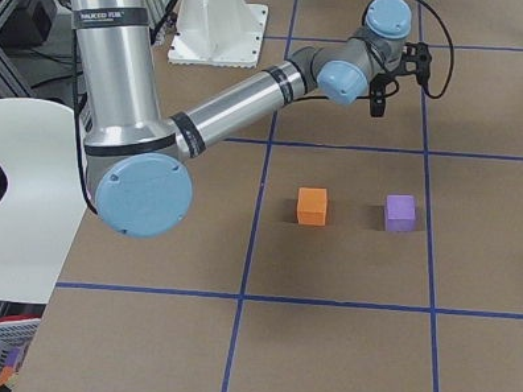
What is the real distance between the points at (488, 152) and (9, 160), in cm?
145.4
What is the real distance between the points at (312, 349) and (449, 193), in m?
0.477
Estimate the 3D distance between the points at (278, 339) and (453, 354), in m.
0.346
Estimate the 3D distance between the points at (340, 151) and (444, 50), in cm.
48.5
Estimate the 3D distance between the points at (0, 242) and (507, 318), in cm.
148.3
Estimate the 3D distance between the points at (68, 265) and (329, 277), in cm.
56.9
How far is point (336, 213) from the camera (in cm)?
113.2
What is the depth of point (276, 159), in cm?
122.1
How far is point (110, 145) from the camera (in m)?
0.604
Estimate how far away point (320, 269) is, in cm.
105.3
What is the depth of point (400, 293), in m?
1.028
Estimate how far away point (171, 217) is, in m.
0.646
